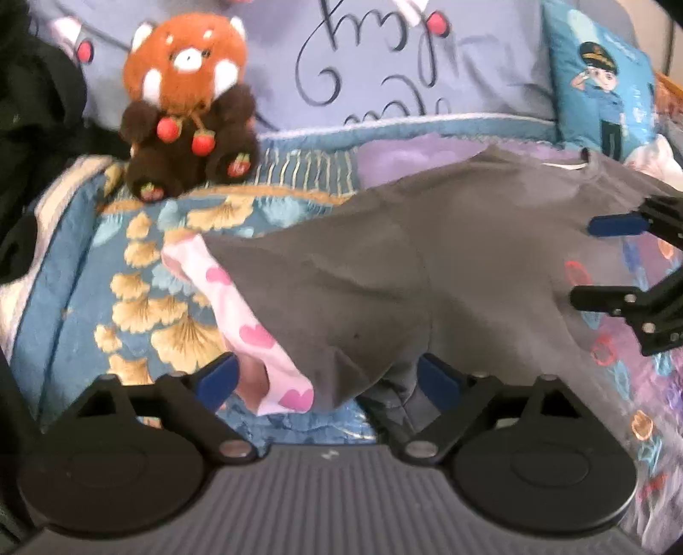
<question>Estimate the camera's range to point [542, 314]. In mm, please.</question>
<answer>187 mm</answer>
<question>What's the distance from my viewpoint to point [281, 144], in mm?</question>
<answer>441 mm</answer>
<question>What's the depth of point [224, 381] in this frame, in mm?</question>
<answer>112 mm</answer>
<question>Along the viewing direction, how far away is point [278, 126], in mm?</question>
<answer>441 mm</answer>
<question>From where this photo was taken, how far away is point [402, 332], in mm?</question>
<answer>196 mm</answer>
<question>If I'm looking through this camera, how far away is point [342, 416], in mm?</question>
<answer>185 mm</answer>
<question>How far back from the lens is point [135, 327], in mm?</question>
<answer>210 mm</answer>
